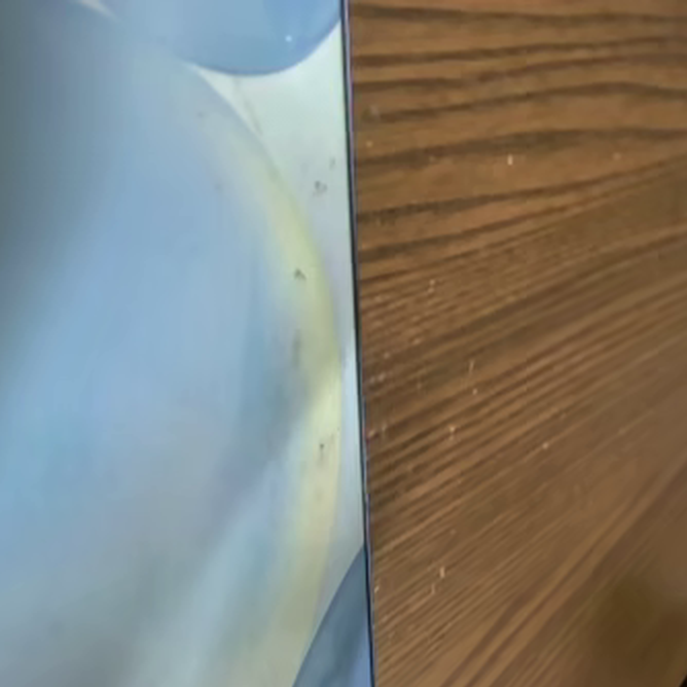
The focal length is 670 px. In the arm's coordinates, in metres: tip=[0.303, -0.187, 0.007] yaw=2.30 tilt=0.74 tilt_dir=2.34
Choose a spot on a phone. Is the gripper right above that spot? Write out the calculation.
Phone: pixel (50, 441)
Spot straight below the gripper: (290, 526)
Error right in the image ≈ -0.033 m
Error up in the image ≈ 0.029 m
Image right, in the arm's axes = (cos(yaw), sin(yaw)) = (cos(2.30), sin(2.30)) = (-0.666, 0.746)
Image up, in the arm's axes = (-sin(yaw), cos(yaw)) = (-0.746, -0.666)
Move = error right × image right + error up × image up = -0.033 × (-0.666, 0.746) + 0.029 × (-0.746, -0.666) = (0.000, -0.044) m
Target = tip + move = (0.303, -0.187) + (0.000, -0.044) = (0.303, -0.231) m
Distance to move = √(0.000² + (-0.044)²) = 0.044 m
Lined up (within 0.02 m)? 0.044 ≥ 0.02, so no
